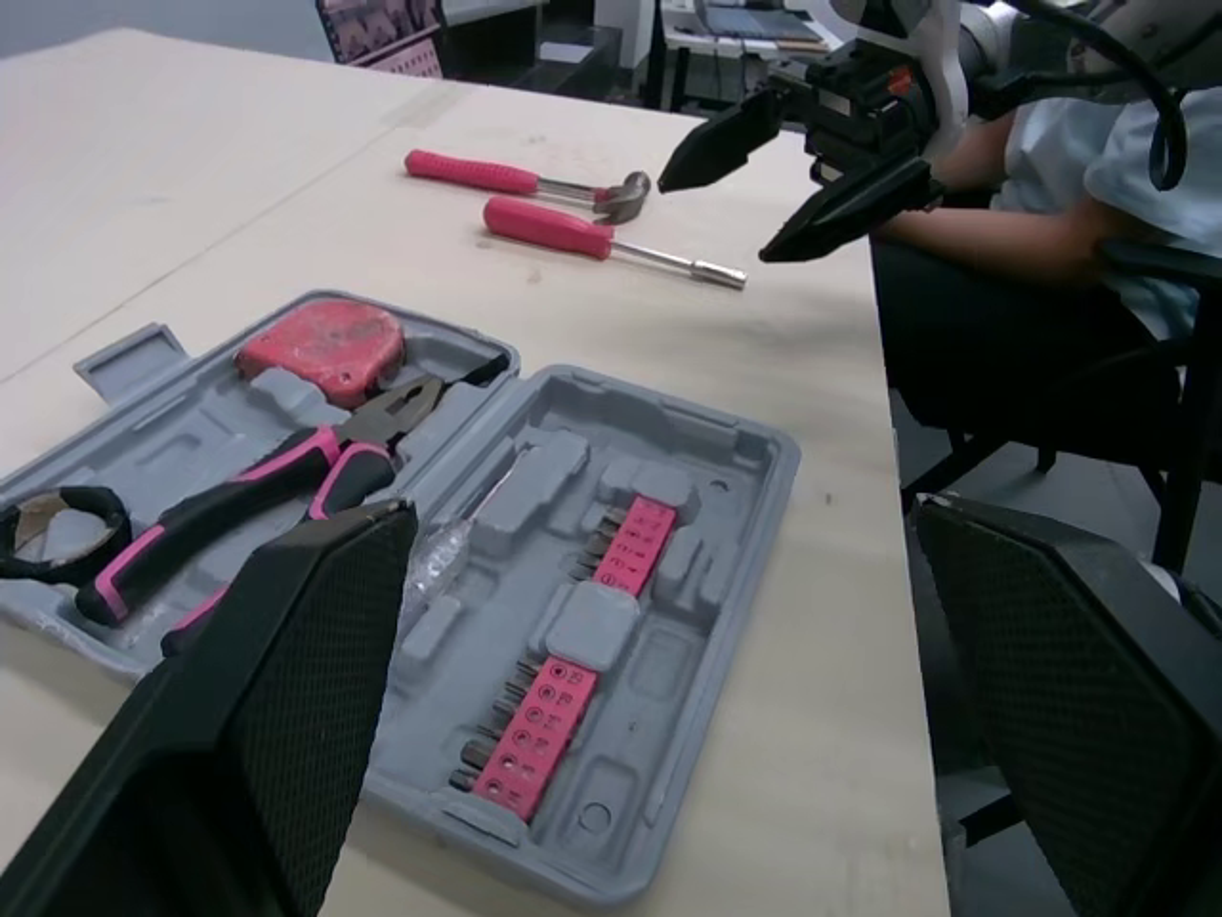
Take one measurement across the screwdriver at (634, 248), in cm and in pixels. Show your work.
Physical size ≈ 16.8 cm
Edge pixels: (483, 211), (745, 276)
Apparent size = √((745 - 483)² + (276 - 211)²) = 270 px
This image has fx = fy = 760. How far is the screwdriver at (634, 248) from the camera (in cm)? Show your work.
Distance = focal length × physical size / apparent size = 760 × 16.8 / 270 = 47.3 cm
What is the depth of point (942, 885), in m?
0.198
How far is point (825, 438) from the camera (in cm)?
34.2
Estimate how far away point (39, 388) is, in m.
0.325
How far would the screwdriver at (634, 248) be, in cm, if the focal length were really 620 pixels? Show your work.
Distance = focal length × physical size / apparent size = 620 × 16.8 / 270 = 38.6 cm
